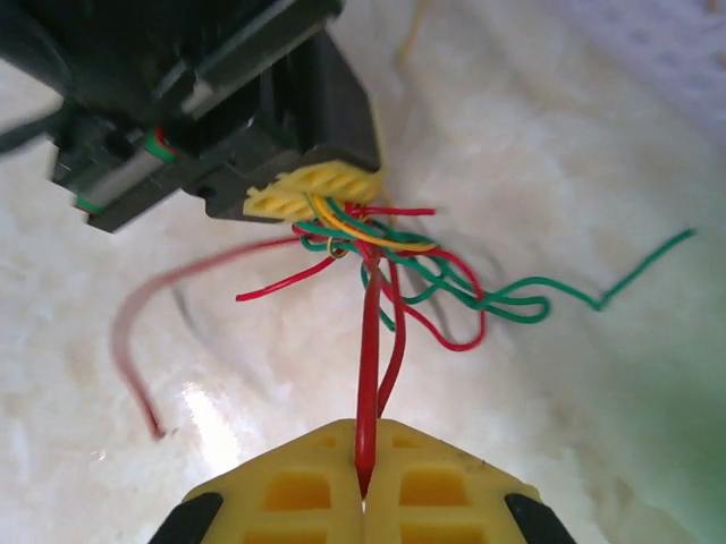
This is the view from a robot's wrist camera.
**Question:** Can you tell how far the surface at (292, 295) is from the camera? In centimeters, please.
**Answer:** 20.6 cm

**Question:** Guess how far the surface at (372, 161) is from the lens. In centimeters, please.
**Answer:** 14.8 cm

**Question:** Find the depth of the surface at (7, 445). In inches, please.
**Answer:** 8.2 in

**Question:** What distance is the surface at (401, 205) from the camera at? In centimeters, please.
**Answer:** 20.7 cm

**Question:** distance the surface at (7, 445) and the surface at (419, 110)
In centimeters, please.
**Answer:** 25.1 cm

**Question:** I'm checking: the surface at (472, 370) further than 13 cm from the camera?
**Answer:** yep

